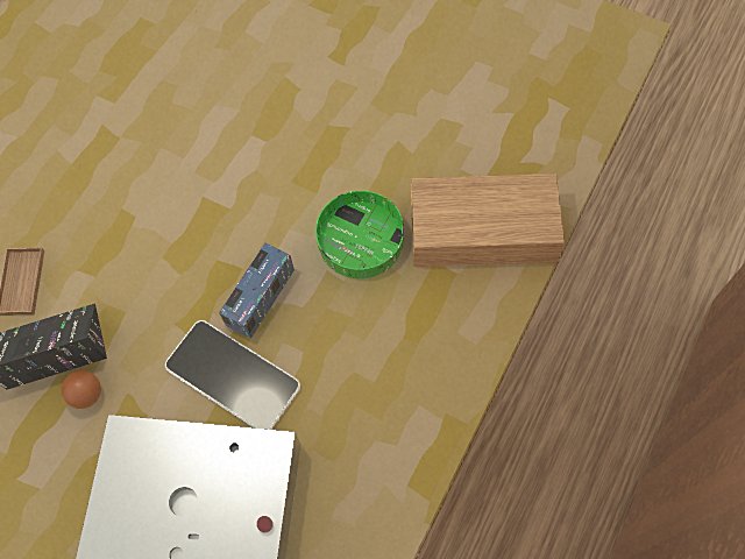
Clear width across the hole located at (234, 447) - 0.4 inches
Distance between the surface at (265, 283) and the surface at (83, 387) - 9.1 inches
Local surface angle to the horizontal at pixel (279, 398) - 0°
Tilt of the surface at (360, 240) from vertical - 90°
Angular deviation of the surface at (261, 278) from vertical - 90°
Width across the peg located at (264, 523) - 0.6 inches
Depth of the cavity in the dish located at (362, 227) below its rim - 1.0 inches
